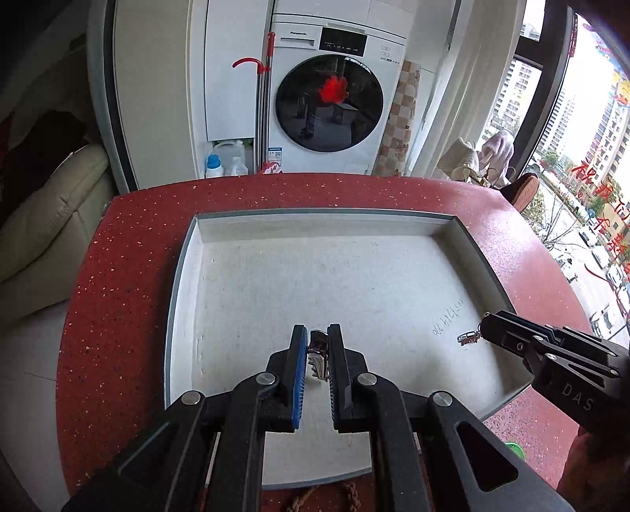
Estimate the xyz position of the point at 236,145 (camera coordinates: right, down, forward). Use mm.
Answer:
(-384, -590, 1002)

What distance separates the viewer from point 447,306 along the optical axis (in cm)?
21.3

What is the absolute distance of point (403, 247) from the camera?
255 millimetres

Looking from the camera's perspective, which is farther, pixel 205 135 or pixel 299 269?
pixel 205 135

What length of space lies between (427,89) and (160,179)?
143.6cm

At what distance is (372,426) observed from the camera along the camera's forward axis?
60 millimetres

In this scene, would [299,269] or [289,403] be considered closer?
[289,403]

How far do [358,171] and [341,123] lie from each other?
0.31 meters

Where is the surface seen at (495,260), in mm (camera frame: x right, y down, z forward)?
(254, -13, 278)

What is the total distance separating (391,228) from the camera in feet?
0.84

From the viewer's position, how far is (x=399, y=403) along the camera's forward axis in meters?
0.06

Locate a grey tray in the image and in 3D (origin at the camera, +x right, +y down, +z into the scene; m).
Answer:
(179, 292), at (-0.099, 0.016, 0.153)

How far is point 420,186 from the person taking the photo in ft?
1.19

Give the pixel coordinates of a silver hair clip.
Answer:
(318, 357)

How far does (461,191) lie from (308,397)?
0.43m

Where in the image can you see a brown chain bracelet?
[315, 498]

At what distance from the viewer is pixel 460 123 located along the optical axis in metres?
0.82

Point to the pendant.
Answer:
(469,338)

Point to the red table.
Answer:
[118, 276]

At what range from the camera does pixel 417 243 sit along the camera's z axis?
0.26 meters

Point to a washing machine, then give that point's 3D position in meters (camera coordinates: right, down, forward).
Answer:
(331, 99), at (0.060, -0.752, 0.882)

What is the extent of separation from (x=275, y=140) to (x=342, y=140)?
1.067 feet

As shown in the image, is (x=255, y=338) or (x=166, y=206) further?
(x=166, y=206)
